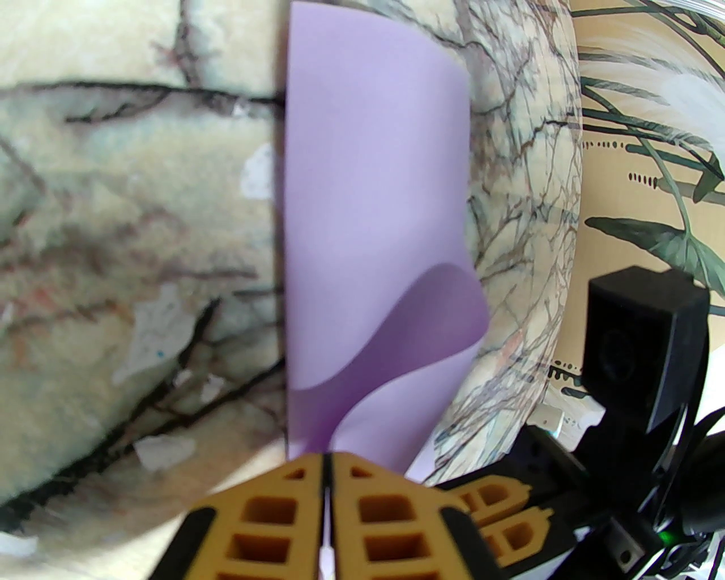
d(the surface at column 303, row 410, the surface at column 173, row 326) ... 4.9 centimeters.
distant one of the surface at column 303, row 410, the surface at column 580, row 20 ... The surface at column 580, row 20.
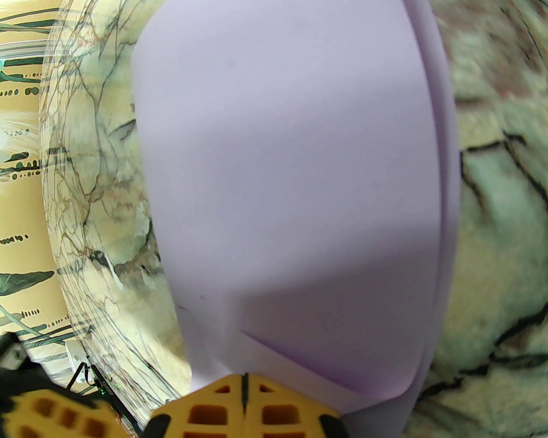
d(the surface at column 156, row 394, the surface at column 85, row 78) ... 25.0 centimeters.
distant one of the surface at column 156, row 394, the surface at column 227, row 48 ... The surface at column 156, row 394.
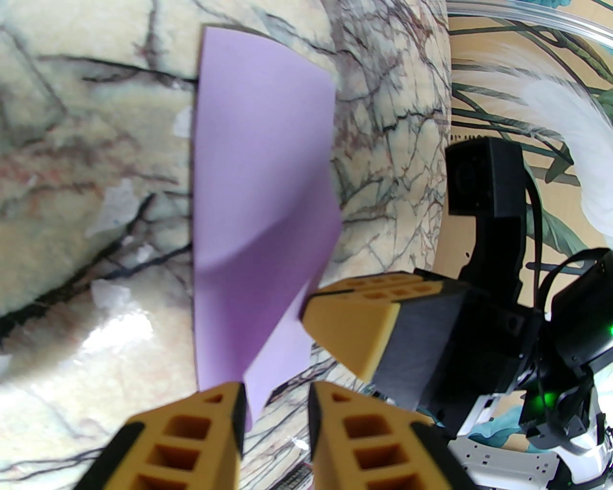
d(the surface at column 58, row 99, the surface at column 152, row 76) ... 3.4 centimeters.
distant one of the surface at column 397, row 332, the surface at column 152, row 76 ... The surface at column 397, row 332.
